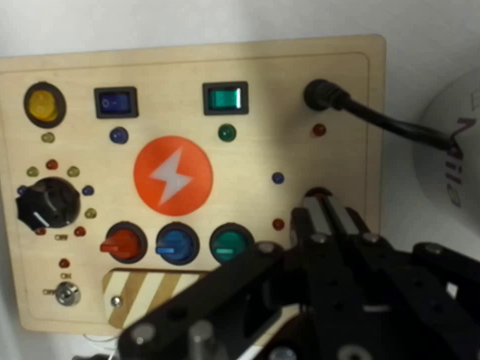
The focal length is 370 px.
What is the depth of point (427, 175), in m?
0.17
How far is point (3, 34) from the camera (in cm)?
20.3
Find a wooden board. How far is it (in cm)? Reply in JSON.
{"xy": [331, 161], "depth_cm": 16.6}
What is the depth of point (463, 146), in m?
0.13
